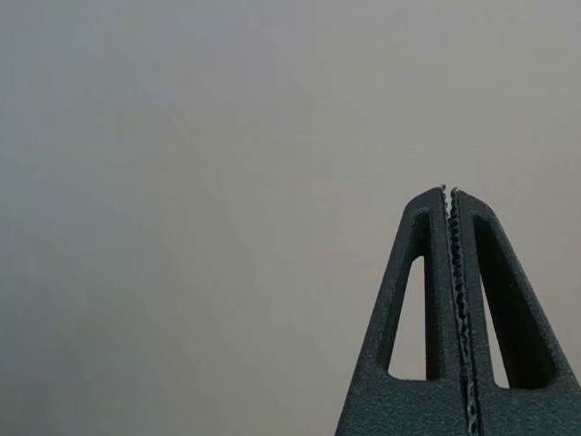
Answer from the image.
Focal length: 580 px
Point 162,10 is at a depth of 45.2 cm.
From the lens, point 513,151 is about 48.8 cm away.
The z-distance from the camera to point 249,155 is 51.7 cm.
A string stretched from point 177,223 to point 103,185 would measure 7.1 cm.
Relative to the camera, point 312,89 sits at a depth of 47.6 cm.
